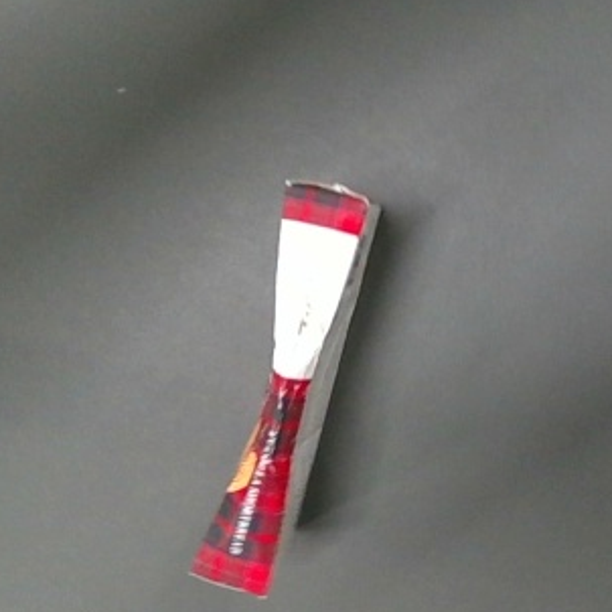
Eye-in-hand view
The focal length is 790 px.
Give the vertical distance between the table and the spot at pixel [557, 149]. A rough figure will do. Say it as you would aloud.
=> zero millimetres
